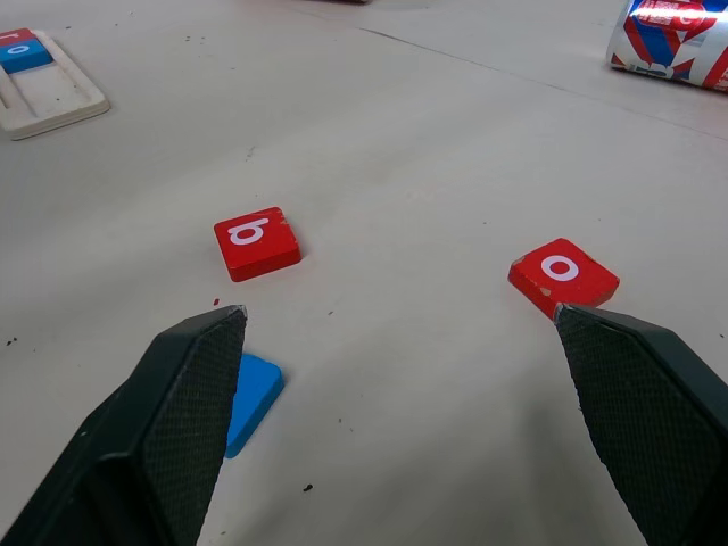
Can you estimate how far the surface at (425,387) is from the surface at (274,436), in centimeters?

Around 4.9 centimeters, point to point.

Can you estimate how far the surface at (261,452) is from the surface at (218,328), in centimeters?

Around 6.2 centimeters, point to point.

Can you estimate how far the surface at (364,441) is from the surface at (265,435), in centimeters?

Around 3.0 centimeters, point to point.

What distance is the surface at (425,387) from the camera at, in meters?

Somewhere near 0.141 meters.

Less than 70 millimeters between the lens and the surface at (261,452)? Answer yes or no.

no

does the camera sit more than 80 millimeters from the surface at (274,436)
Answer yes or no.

yes

